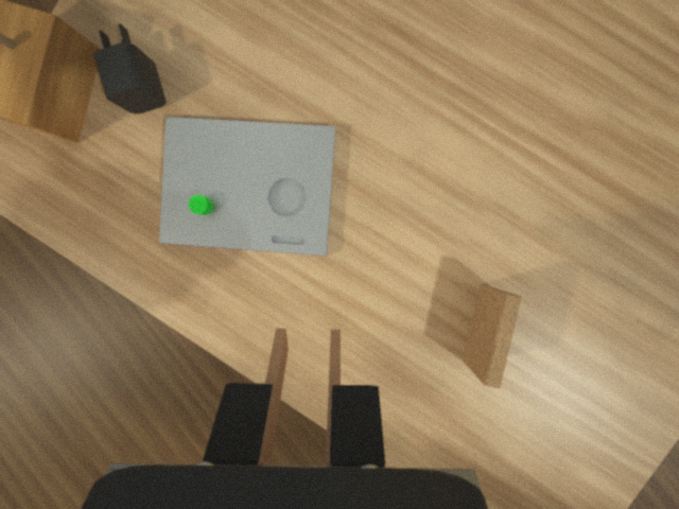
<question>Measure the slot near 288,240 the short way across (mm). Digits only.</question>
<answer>5</answer>
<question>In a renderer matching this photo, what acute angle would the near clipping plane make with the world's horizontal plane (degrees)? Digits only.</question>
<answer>3</answer>
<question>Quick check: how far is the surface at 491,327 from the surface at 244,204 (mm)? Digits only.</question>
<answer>164</answer>
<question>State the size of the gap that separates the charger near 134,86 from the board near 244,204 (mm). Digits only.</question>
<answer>10</answer>
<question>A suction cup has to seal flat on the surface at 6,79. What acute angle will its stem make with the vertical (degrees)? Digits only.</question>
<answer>0</answer>
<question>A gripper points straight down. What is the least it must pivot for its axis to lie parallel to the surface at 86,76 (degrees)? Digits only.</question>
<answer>0</answer>
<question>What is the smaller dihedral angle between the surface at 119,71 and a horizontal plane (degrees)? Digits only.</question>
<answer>0</answer>
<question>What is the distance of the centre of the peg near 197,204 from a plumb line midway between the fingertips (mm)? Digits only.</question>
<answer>99</answer>
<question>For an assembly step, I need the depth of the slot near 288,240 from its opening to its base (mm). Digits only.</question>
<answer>4</answer>
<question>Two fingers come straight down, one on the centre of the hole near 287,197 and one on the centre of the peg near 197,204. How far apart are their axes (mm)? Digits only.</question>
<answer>54</answer>
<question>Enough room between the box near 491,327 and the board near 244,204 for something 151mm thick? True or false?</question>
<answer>False.</answer>
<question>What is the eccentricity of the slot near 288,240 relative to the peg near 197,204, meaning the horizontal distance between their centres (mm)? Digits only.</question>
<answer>59</answer>
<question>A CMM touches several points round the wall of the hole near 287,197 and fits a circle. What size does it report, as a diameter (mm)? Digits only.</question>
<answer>24</answer>
